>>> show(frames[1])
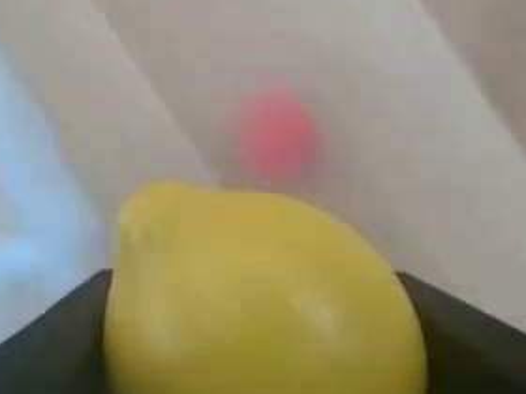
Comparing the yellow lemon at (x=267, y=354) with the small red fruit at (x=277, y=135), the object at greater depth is the small red fruit.
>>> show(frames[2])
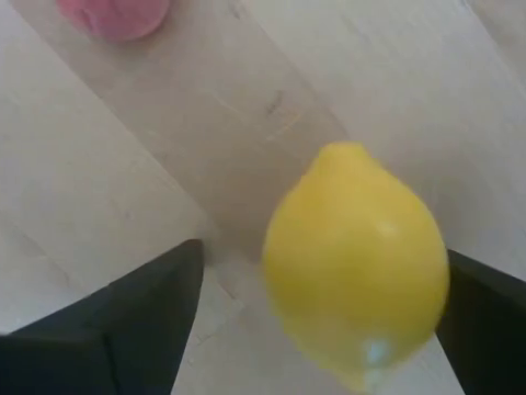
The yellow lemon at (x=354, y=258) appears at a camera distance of 7.1 cm.
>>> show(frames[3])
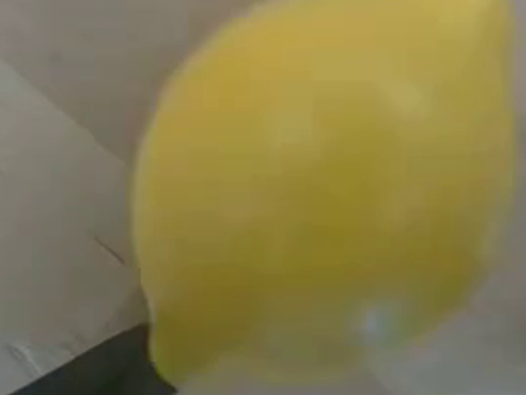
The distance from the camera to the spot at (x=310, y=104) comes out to 9.3 cm.
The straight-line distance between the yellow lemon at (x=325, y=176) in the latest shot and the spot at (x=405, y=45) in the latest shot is 2.3 cm.
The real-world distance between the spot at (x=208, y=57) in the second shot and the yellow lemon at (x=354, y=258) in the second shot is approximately 6.5 cm.
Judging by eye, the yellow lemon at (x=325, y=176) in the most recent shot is 9.3 cm from the camera.
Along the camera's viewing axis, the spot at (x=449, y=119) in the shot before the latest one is 9.6 cm out.
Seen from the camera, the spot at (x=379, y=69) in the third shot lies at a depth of 9.3 cm.
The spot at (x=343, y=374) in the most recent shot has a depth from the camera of 10.4 cm.
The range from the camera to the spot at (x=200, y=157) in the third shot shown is 9.6 cm.
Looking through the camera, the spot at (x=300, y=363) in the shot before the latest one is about 11.2 cm away.
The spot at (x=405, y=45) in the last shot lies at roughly 9.3 cm from the camera.
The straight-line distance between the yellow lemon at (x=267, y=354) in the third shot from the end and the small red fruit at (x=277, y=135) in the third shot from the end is 15.0 cm.
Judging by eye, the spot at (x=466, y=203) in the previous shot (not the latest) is 10.0 cm from the camera.
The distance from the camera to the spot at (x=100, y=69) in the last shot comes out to 9.4 cm.
